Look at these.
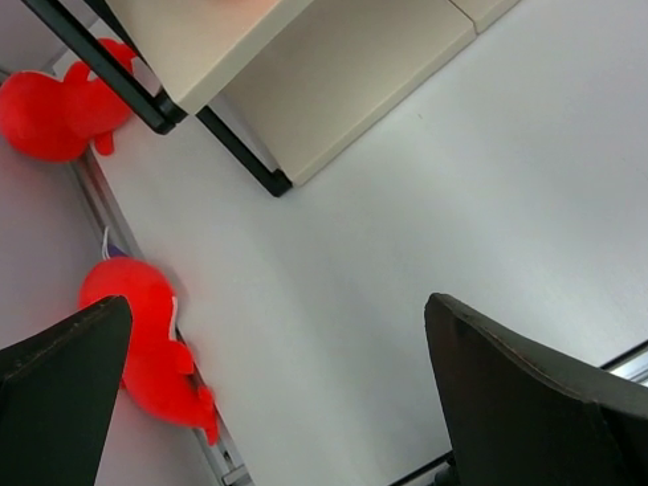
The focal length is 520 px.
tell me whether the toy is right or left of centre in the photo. Left.
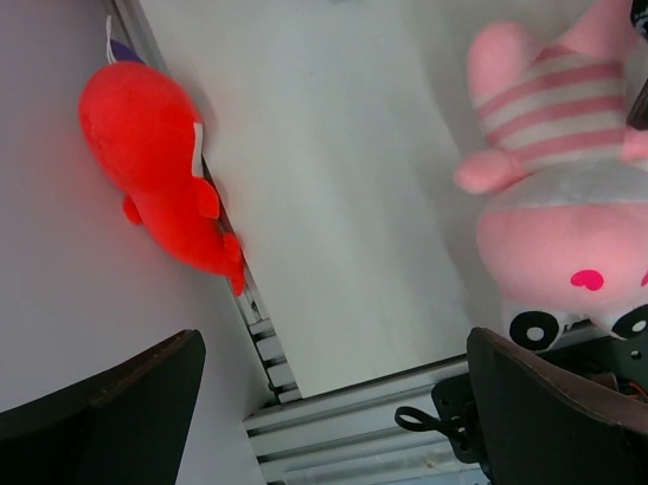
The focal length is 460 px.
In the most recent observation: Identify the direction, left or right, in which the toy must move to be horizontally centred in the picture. Left.
